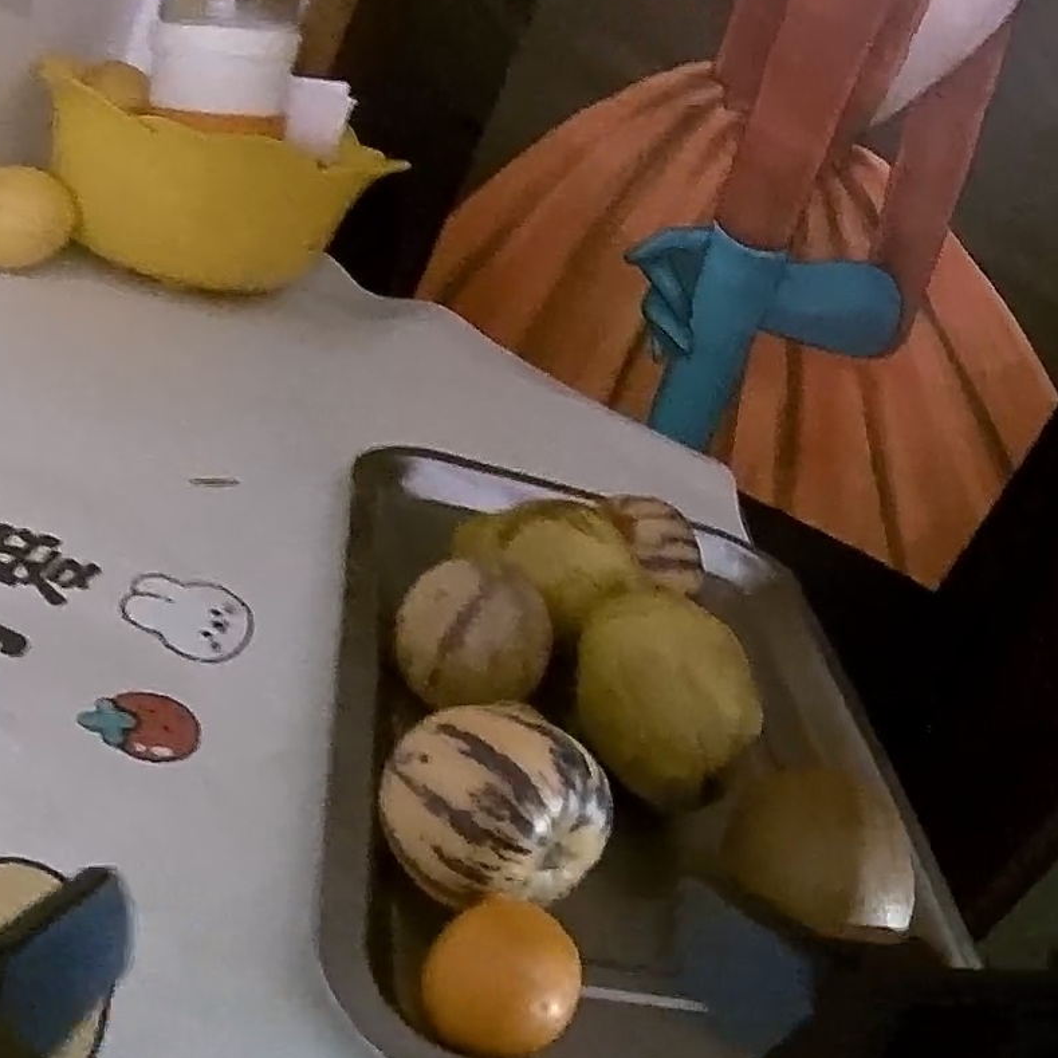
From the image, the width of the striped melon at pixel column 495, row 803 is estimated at 54 mm.
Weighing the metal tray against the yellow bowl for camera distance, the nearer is the metal tray.
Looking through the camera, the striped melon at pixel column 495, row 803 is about 211 mm away.
